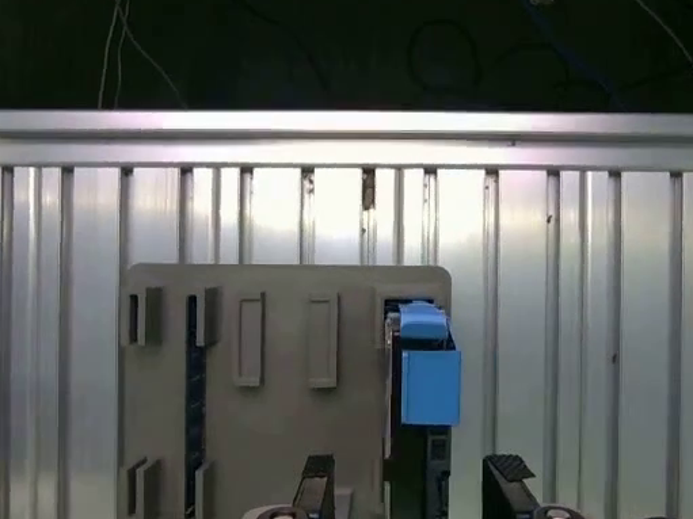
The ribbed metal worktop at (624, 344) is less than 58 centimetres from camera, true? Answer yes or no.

yes

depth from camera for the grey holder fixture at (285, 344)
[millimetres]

approximately 342 millimetres

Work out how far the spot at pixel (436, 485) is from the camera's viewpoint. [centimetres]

approximately 19.1 centimetres

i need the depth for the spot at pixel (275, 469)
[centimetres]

approximately 34.1 centimetres

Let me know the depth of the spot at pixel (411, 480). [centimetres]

approximately 19.1 centimetres

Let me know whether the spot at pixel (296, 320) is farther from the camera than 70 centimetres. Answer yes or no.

no

